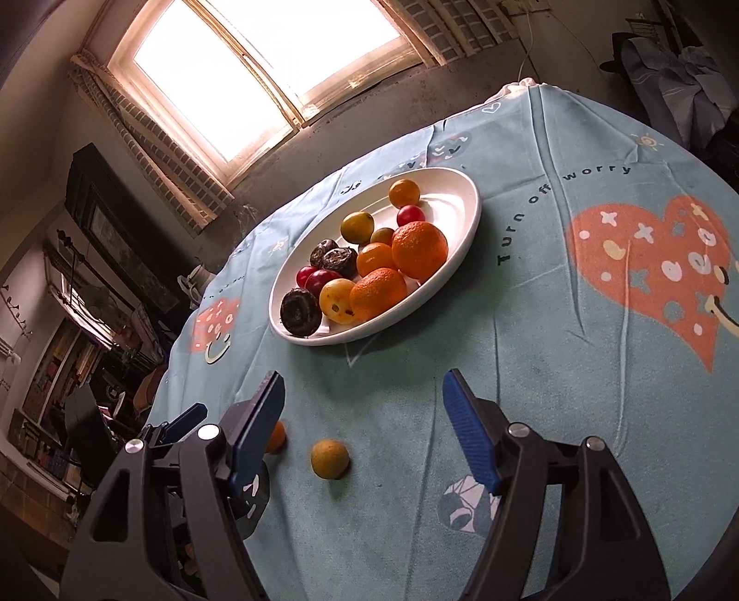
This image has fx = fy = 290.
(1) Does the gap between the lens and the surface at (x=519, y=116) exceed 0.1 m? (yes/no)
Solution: Yes
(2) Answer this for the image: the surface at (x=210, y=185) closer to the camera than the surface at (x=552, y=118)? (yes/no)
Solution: No
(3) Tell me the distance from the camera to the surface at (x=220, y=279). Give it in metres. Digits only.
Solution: 0.633
